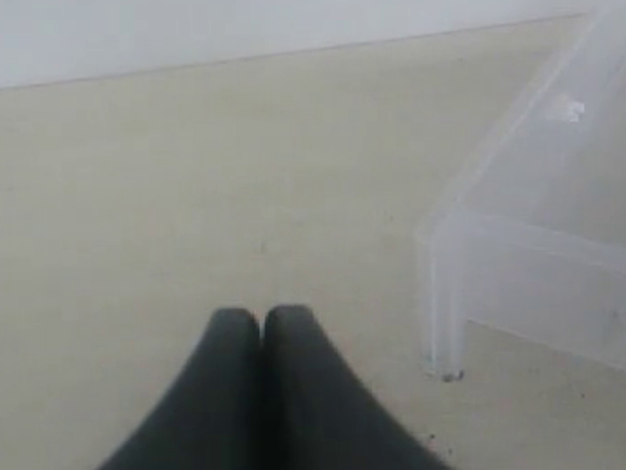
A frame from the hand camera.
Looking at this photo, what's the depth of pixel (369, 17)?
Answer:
Close to 65.4 centimeters.
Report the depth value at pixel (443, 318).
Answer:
Its depth is about 40.3 centimeters.
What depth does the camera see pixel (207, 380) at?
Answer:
9.6 centimeters.
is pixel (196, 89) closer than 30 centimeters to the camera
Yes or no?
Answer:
No.
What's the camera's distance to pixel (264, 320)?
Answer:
It's about 11.2 centimeters away.
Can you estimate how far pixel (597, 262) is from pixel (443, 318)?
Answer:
They're about 7.4 centimeters apart.
